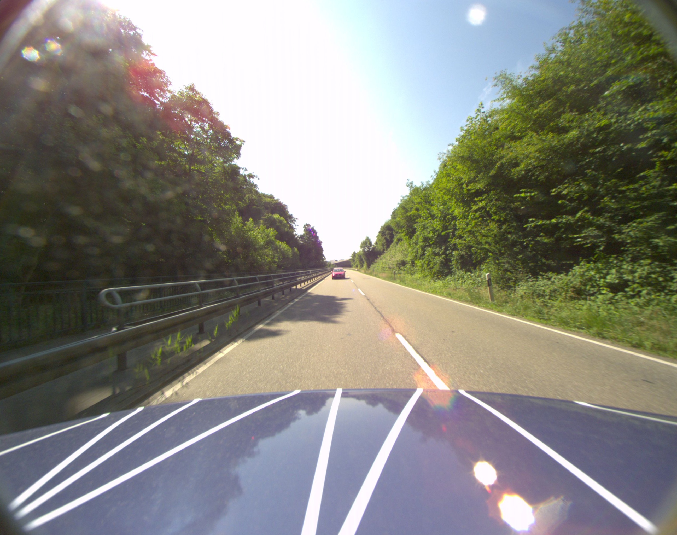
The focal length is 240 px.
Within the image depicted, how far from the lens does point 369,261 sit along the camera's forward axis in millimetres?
54635

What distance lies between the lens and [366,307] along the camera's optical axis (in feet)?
32.2

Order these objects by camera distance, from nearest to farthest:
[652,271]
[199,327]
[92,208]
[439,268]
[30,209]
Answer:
[199,327]
[652,271]
[30,209]
[92,208]
[439,268]

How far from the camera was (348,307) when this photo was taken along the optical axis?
32.5 ft

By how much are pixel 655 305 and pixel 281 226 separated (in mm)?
67360

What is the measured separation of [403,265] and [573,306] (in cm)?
2009

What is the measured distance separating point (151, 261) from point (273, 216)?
163ft

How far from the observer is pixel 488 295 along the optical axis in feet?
30.6

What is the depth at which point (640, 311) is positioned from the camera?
530 centimetres

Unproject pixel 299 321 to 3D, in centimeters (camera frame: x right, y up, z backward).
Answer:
(-130, -165, -767)

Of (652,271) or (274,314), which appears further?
(274,314)

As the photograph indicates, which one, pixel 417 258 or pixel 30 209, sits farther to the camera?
pixel 417 258

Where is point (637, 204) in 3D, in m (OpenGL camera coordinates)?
(6.59, 1.46, -5.27)

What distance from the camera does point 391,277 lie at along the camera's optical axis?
24.3 metres

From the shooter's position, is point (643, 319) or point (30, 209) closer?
point (643, 319)

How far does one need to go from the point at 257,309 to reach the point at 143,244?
13.1 metres

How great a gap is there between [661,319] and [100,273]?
19.9 m

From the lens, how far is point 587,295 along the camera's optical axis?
6580 mm

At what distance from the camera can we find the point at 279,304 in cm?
1081

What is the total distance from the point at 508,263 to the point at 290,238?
59.6 meters

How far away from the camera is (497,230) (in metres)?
9.95

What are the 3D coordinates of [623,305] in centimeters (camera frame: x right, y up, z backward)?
(679, -84, -569)

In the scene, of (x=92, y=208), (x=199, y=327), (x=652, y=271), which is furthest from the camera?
(x=92, y=208)
